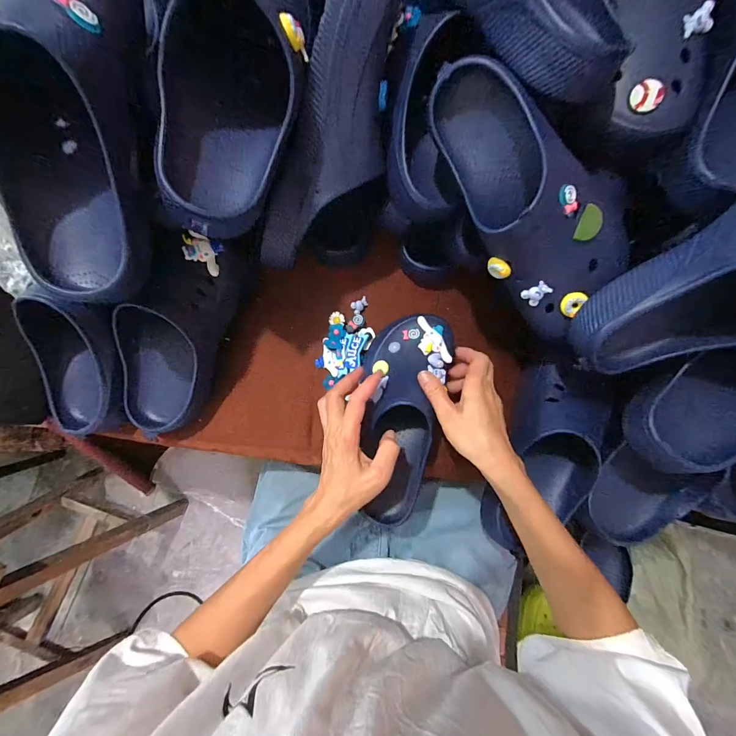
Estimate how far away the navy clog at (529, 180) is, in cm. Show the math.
Opposite edges: (439, 72), (601, 288)
Physical size ≈ 26.1 cm
Size in pixels = √((601 − 439)² + (288 − 72)²) = 270 px
Focal length ≈ 350 px
Depth = focal length × physical size / size in pixels = 350 × 26.1 / 270 = 33.8 cm
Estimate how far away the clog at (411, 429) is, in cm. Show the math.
Opposite edges: (423, 315), (374, 520)
Physical size ≈ 25.3 cm
Size in pixels = √((423 − 374)² + (520 − 315)²) = 211 px
Depth = focal length × physical size / size in pixels = 350 × 25.3 / 211 = 42.0 cm
